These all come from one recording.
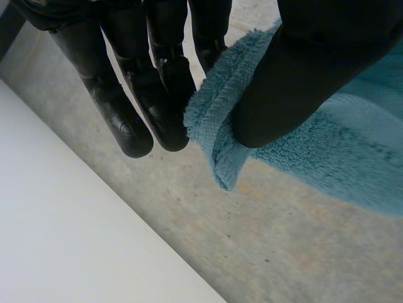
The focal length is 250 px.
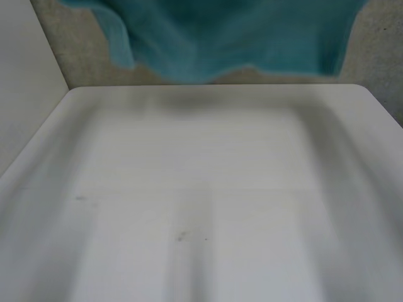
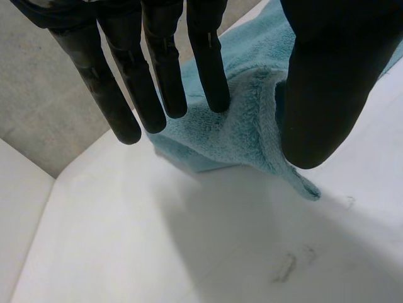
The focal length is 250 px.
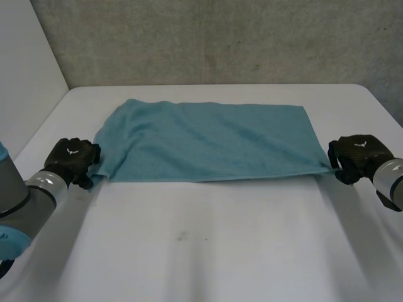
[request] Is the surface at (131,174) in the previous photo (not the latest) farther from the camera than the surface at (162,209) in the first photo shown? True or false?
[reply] false
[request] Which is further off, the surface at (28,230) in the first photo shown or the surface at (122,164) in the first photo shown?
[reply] the surface at (122,164) in the first photo shown
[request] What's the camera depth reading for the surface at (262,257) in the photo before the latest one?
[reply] 13.3 centimetres
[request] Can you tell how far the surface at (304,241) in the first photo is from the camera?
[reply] 49.0 centimetres
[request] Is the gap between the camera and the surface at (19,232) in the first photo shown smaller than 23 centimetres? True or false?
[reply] false
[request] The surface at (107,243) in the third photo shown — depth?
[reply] 24.2 centimetres
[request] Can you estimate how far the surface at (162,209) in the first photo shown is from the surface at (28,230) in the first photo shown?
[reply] 28.9 centimetres
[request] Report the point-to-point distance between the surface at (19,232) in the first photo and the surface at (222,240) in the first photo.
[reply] 42.6 centimetres
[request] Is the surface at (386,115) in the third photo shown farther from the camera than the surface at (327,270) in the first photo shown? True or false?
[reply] false
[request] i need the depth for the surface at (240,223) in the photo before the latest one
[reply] 15.9 centimetres
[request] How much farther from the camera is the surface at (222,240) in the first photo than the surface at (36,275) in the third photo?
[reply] 26.3 centimetres
